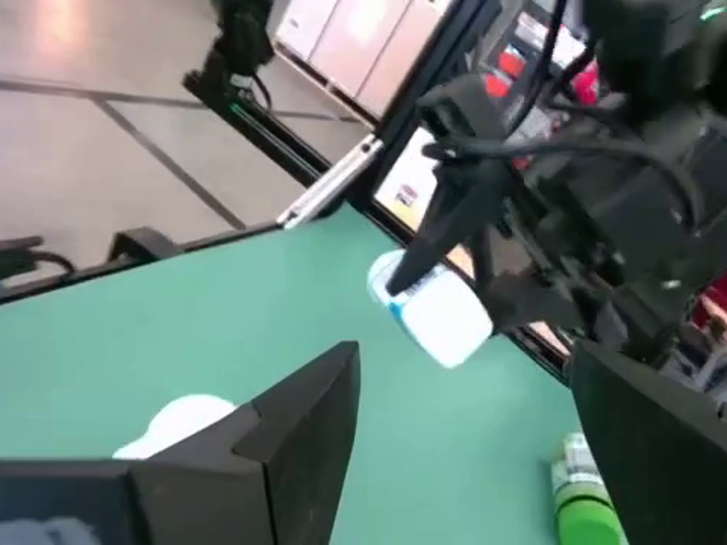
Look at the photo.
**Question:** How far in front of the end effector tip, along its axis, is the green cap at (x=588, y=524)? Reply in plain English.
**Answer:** 177 millimetres more.

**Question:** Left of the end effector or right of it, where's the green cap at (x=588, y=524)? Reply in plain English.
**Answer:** The answer is right.

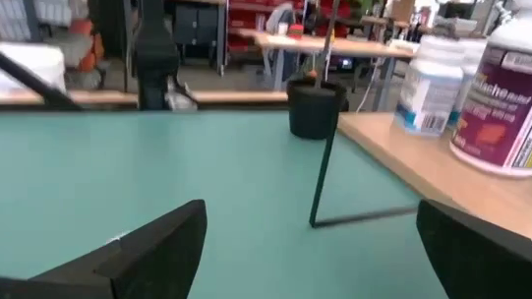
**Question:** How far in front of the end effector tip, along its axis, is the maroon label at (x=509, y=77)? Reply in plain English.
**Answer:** 128 millimetres more.

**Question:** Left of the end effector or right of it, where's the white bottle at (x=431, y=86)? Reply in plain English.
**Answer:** The answer is right.

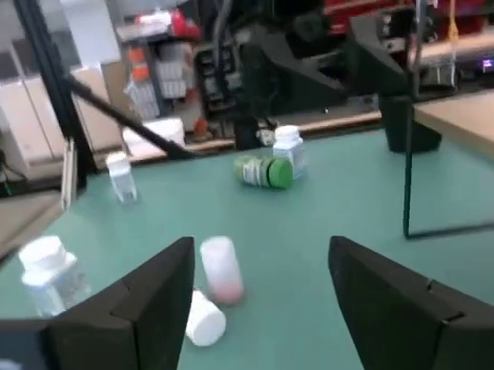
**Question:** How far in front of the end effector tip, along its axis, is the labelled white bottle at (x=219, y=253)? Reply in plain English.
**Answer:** 172 millimetres more.

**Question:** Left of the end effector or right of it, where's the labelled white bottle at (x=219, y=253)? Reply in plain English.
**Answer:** The answer is left.

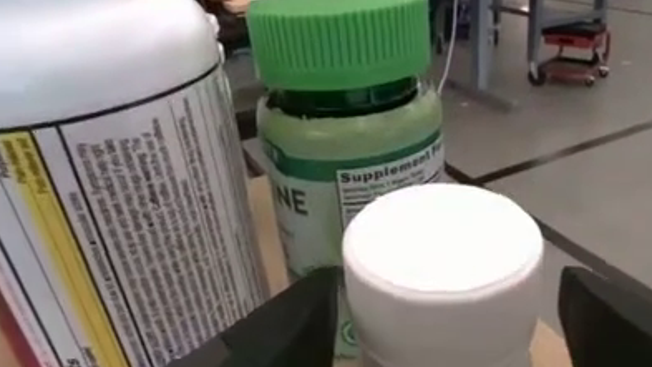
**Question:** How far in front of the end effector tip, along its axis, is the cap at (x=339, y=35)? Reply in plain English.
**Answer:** 20 millimetres more.

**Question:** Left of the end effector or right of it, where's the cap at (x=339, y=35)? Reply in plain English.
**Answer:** The answer is left.

